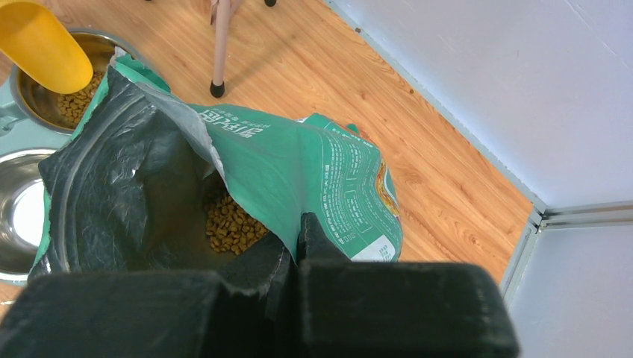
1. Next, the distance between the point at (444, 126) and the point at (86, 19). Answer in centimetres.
Estimated: 58.6 cm.
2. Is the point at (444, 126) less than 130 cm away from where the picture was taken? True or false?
True.
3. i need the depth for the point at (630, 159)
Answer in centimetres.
Roughly 48.8 cm.
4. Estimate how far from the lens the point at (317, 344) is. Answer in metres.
Looks like 0.029 m.
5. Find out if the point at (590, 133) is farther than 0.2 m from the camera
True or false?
True.
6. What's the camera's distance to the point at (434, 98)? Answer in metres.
About 0.600 m from the camera.
